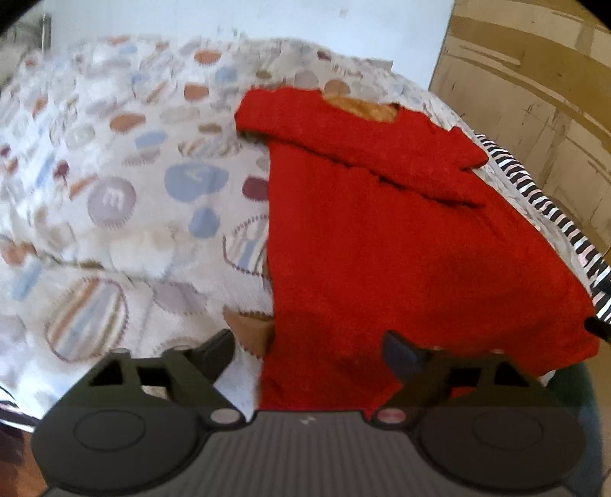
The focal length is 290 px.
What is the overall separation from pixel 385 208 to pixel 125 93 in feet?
1.523

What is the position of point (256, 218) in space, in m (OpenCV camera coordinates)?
(-0.048, -0.042, 0.253)

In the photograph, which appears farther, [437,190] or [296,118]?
[296,118]

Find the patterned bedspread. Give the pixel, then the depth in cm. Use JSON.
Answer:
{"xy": [114, 198], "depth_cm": 23.8}

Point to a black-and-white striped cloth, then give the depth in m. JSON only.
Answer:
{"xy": [534, 191], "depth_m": 0.567}

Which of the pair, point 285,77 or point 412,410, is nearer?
point 412,410

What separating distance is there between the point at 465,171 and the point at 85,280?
53.5cm

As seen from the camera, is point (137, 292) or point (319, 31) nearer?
point (137, 292)

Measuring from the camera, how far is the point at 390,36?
3.632ft

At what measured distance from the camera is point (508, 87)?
31.47 inches

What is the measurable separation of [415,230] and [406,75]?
1.535 m

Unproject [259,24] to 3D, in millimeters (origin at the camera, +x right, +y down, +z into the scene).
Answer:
(-249, -1189, 1013)

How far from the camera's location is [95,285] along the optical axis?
18.8 cm

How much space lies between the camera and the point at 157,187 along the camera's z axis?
256 mm

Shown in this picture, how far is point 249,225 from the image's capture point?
246 millimetres

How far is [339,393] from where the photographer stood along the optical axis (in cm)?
15.5

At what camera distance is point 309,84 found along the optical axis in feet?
1.708

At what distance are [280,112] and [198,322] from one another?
1.077 ft

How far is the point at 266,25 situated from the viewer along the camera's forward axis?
1.022 metres
